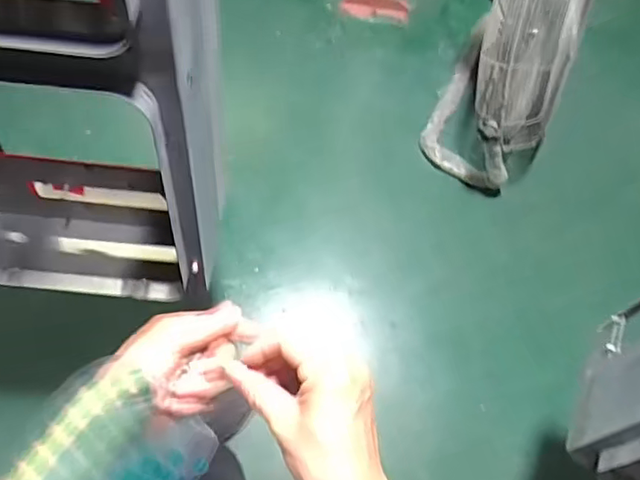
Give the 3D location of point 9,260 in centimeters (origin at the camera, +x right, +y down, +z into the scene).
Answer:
(-47.1, 3.2, 84.6)

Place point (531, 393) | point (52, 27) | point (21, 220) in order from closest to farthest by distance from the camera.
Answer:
point (52, 27), point (21, 220), point (531, 393)

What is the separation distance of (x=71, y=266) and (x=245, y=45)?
3.408ft

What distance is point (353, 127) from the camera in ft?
5.42

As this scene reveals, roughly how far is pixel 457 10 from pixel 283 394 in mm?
1556

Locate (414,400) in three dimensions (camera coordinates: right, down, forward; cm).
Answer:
(21.3, 36.3, 127.8)

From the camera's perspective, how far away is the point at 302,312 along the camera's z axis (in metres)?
1.36

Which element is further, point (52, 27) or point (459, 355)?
point (459, 355)

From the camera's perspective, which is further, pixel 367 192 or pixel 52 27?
pixel 367 192

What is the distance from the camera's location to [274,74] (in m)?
1.70

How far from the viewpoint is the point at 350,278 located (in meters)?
1.37

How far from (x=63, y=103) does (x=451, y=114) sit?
0.99 meters

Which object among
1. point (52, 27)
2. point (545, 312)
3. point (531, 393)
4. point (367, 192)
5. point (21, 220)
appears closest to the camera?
point (52, 27)

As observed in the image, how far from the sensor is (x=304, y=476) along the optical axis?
0.32 metres

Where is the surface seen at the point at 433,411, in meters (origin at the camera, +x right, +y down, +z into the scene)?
(0.249, 0.380, 1.251)

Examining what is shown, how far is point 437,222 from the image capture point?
1.50 metres

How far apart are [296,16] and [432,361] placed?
105.9cm

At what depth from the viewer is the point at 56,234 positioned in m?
0.88

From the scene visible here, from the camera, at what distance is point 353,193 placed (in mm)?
1631

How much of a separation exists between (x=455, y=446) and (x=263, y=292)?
55.1cm

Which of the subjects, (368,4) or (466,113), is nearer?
(466,113)

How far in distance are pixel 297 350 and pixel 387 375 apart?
0.22 metres

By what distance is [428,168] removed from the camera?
5.024 feet
